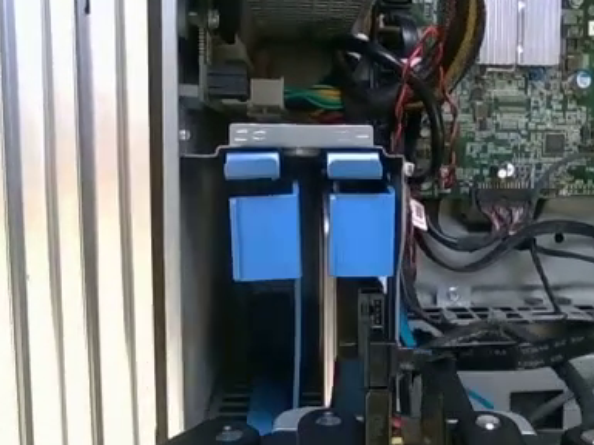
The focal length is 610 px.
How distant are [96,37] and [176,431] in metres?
0.229

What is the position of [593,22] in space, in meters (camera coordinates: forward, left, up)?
(0.315, -0.161, 0.108)

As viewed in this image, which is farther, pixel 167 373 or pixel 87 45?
pixel 87 45

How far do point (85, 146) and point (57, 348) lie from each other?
11.2cm

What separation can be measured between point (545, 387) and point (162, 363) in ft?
0.538

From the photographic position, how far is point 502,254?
1.023 feet

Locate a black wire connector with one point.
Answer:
(377, 394)

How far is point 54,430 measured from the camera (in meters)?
0.353

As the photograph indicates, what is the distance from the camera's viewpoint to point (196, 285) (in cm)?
20.8

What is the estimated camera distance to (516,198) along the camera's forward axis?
1.061ft

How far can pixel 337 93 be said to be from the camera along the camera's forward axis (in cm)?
26.4

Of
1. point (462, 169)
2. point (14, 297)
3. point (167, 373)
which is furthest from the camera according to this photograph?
point (14, 297)

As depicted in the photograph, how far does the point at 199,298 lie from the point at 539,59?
0.220 meters

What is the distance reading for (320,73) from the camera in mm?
309

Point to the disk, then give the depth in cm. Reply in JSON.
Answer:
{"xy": [266, 238], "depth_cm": 19.0}

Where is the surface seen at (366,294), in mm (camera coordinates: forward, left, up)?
(196, -23, -23)

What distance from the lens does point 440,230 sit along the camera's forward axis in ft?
1.086

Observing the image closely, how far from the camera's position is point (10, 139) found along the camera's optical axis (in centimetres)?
33.6
